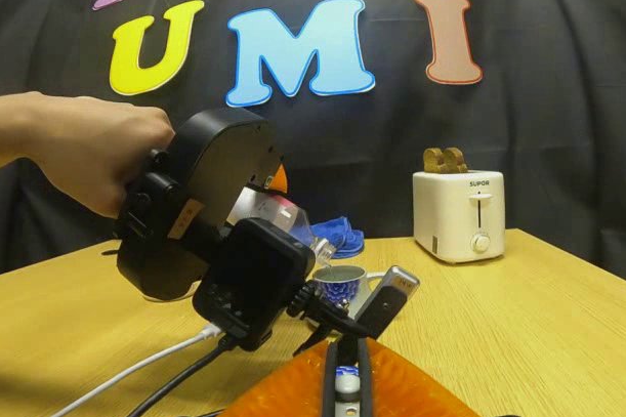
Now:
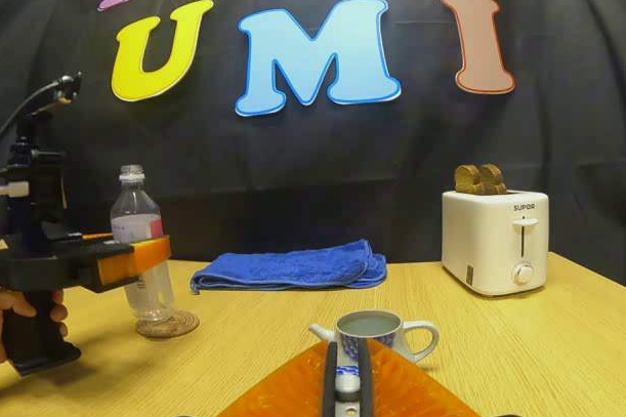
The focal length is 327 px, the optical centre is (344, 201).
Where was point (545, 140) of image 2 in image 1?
[510, 126]
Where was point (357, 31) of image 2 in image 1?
[336, 28]
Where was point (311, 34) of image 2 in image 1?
[295, 32]
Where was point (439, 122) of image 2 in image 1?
[411, 110]
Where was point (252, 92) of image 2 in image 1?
[241, 86]
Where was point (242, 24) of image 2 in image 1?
[231, 22]
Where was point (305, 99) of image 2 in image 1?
[289, 92]
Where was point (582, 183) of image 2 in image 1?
[545, 166]
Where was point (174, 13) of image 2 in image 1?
[167, 13]
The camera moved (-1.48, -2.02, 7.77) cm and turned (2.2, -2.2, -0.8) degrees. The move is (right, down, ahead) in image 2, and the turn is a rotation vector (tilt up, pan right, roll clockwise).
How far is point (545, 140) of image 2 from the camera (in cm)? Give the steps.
Same point in image 1: (510, 126)
Lens distortion: too large to triangulate
Depth ≈ 64.7 cm
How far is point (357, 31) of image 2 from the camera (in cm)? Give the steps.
Same point in image 1: (336, 28)
Lens distortion: too large to triangulate
Depth ≈ 65.6 cm
